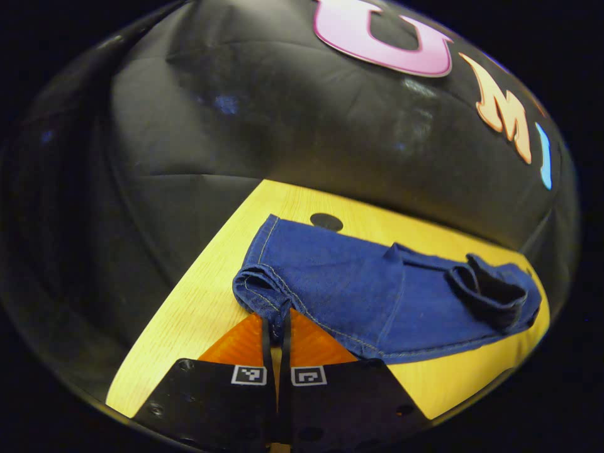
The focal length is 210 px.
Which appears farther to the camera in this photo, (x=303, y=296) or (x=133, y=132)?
(x=133, y=132)

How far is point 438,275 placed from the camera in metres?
0.239

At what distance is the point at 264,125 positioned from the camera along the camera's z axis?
1.091ft

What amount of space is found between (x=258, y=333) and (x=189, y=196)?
1.321 ft

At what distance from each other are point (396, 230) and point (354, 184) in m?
0.136

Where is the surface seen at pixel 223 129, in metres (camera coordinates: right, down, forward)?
(-0.149, -0.221, 0.333)

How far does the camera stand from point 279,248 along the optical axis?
0.228 meters

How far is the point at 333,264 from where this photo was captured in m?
0.218

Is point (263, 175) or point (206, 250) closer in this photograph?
point (206, 250)

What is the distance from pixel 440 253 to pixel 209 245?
0.372 metres

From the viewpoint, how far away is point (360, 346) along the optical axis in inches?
5.20

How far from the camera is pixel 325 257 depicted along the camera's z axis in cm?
22.8

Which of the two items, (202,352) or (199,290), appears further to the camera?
(199,290)

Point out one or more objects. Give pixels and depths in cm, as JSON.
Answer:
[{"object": "yellow wooden table", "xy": [180, 321], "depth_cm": 12.4}]

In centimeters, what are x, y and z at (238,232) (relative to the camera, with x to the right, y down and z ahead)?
(-8.1, 0.9, 24.6)

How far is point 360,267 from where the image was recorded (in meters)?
0.220

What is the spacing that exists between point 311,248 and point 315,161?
0.222 metres

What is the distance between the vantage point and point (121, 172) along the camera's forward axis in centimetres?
31.3
